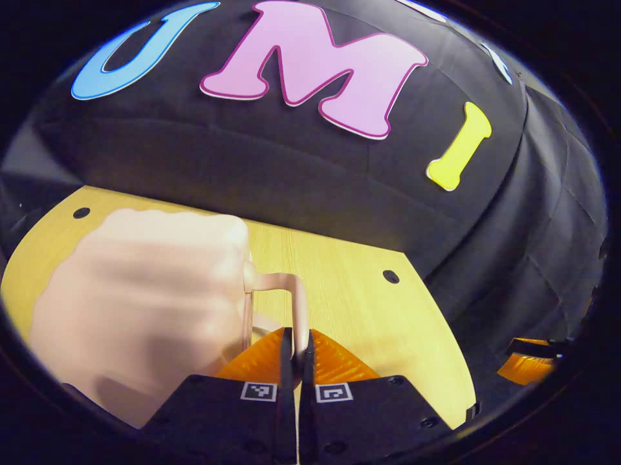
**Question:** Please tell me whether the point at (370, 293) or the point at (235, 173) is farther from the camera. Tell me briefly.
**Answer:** The point at (370, 293) sits farther back.

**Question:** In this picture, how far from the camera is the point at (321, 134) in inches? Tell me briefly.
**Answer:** Roughly 13.6 inches from the viewpoint.

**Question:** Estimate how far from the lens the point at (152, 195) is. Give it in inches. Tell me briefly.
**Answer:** Roughly 16.6 inches.

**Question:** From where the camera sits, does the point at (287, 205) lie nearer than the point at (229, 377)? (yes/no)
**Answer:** no

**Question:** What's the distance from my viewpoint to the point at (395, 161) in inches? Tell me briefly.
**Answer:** Maybe 15.6 inches.

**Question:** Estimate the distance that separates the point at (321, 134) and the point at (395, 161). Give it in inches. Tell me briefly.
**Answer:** Roughly 6.8 inches.

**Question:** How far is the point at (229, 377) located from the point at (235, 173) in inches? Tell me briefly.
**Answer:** About 16.7 inches, straight-line.

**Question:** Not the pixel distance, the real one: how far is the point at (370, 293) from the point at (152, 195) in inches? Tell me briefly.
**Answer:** Around 25.1 inches.

